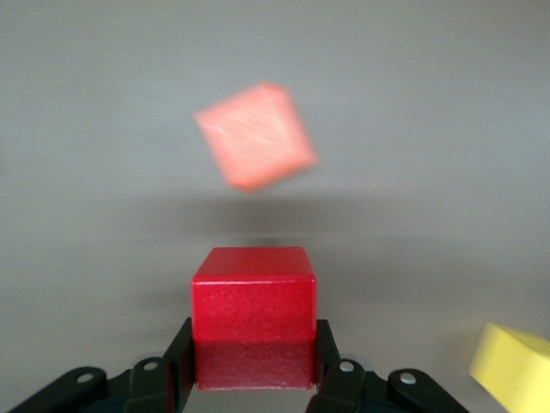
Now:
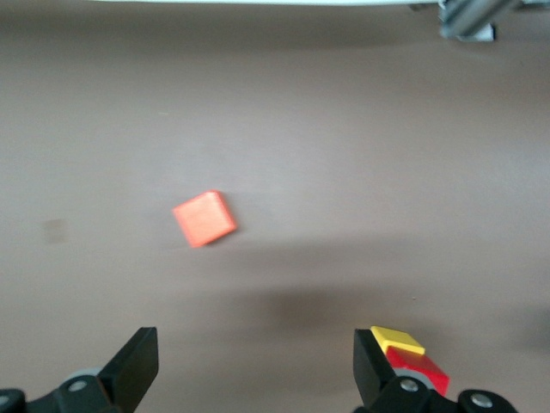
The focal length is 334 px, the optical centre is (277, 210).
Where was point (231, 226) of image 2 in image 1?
[308, 157]
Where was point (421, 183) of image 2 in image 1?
out of view
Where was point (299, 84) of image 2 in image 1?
out of view
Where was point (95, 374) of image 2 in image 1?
on the gripper
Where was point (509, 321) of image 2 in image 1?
out of view
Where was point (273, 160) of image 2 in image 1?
[365, 51]
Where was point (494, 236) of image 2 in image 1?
out of view
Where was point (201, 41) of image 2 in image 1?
out of view
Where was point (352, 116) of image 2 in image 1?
out of view
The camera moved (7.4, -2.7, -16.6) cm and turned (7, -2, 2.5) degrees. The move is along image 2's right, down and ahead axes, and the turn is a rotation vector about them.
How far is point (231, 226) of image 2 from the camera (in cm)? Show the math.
Match in image 1: (308, 157)
Lens distortion: small
Without the rotation = (308, 157) rotated by (-7, 2, -2.5) degrees = (318, 197)
Disparity in x = 318 − 231 = 87 px
Pixels from centre = 318 − 277 = 41 px
Depth = (focal length × move right − pixels from centre × move ahead) ÷ disparity = (334 × 7.4 − 41 × (-16.6)) ÷ 87 = (2471.6 − (-680.6)) ÷ 87 = 3152.2 ÷ 87 = 36.2 cm
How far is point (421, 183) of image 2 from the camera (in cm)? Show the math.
Match in image 1: out of view, so can't triangulate
Depth by eye ≈ 43.0 cm
